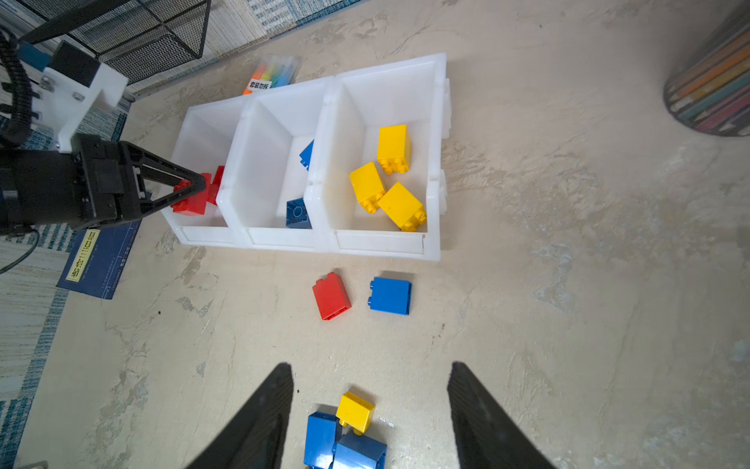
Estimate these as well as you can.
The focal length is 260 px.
Input: The yellow brick at (394, 142) vs. the blue brick at (360, 451): which is closer to the gripper fingertips?
Output: the blue brick
Input: Can you tell me whether moving the gripper 65 mm forward would leave its fingertips short of the blue lego at (391, 292)?
Output: yes
Input: In the image, should the blue lego at (391, 292) move up or down to reach the blue brick at (360, 451)?
Output: down
Input: Seen in this image, does the blue lego at (391, 292) lie right or left of the gripper?
Output: right
